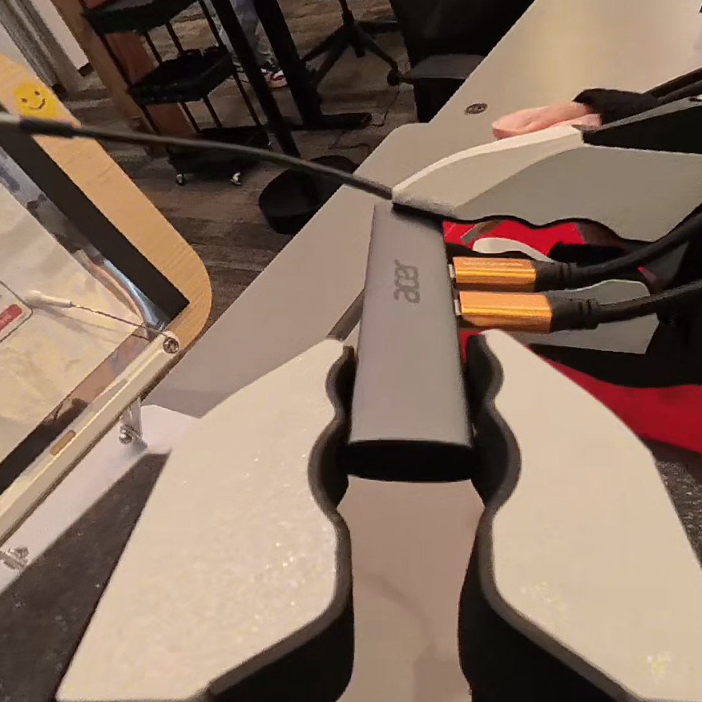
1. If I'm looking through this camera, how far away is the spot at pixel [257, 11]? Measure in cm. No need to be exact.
280 centimetres.
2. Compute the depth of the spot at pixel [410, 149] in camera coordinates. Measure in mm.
900 millimetres.
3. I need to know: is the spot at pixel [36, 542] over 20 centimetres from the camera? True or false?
True.
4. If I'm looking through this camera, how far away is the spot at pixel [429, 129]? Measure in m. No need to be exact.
0.92 metres.
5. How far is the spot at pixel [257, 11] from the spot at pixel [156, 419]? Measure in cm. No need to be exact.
260 centimetres.
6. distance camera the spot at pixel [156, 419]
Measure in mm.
657 millimetres.
